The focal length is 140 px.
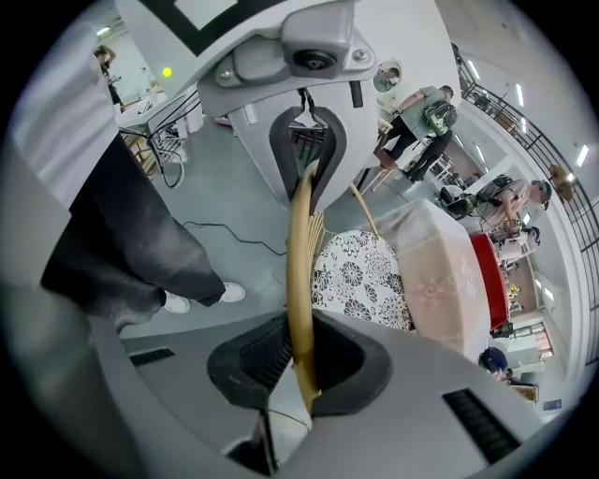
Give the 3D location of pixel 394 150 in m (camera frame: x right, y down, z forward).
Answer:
(1.238, -1.199, 1.503)

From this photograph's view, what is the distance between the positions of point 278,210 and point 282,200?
890mm

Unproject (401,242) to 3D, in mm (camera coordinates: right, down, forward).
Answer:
(407, 13, 505)

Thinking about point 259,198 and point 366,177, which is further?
point 366,177

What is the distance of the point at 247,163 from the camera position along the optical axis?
1087 millimetres

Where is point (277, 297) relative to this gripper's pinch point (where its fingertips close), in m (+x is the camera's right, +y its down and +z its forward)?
(-0.132, 0.280, 0.655)

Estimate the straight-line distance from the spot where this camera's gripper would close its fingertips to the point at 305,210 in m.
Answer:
0.08

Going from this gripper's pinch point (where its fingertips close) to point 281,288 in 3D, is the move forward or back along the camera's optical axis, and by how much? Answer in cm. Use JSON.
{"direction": "forward", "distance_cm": 68.3}

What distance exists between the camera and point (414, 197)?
6.378 ft

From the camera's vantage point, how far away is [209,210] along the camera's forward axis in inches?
33.06

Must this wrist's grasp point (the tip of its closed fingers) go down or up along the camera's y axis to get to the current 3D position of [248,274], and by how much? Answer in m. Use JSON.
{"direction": "down", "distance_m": 0.148}

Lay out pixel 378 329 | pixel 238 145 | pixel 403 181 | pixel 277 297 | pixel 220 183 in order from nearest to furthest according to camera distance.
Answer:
pixel 378 329 < pixel 277 297 < pixel 220 183 < pixel 238 145 < pixel 403 181

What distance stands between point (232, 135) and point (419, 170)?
3147 mm

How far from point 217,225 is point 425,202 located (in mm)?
1075

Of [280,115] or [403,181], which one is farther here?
[403,181]

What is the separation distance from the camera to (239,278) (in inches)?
29.13

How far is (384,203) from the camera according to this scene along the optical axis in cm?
151.6

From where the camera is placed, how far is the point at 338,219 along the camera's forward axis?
3.818 ft

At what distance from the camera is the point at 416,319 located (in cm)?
38.1

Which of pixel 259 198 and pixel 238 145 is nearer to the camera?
pixel 259 198

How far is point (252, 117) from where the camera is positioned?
7.2cm

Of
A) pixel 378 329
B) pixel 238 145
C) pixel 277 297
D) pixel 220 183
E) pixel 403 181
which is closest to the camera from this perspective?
pixel 378 329

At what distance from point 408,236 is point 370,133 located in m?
0.55

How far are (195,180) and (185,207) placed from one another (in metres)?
0.26

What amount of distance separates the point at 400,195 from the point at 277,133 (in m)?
2.28

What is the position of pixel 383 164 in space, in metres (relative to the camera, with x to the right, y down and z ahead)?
(0.702, -0.652, 1.037)

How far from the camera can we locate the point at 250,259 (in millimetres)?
802
